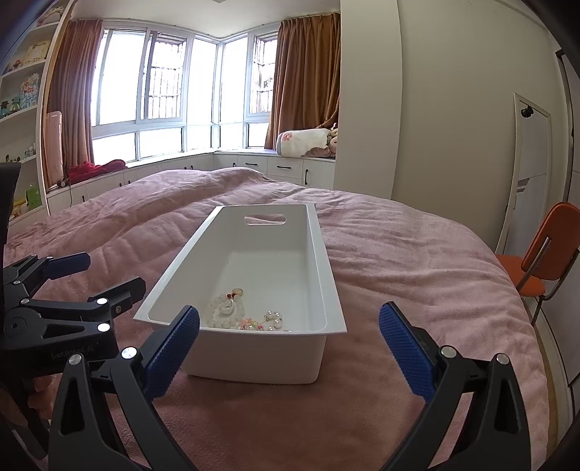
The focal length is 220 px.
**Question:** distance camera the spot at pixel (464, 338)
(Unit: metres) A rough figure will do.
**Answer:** 0.21 metres

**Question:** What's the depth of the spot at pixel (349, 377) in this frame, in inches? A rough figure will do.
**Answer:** 8 inches

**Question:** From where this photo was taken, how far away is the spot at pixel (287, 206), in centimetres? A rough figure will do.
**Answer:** 41 centimetres

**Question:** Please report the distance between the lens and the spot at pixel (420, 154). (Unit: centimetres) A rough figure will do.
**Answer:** 108 centimetres

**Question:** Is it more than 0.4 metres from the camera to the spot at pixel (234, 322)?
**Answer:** no

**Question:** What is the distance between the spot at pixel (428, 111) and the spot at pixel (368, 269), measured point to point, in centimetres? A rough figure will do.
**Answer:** 119 centimetres

